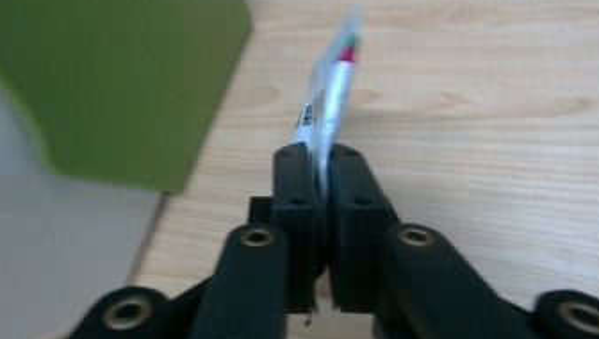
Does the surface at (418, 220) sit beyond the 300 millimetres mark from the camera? no
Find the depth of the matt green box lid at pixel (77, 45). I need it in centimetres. ~11.1 centimetres
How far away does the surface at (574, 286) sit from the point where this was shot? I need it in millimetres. ~129 millimetres
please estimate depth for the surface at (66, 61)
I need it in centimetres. ~10.8 centimetres
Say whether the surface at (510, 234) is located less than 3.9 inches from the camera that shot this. no
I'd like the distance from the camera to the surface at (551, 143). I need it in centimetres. ~15.7 centimetres
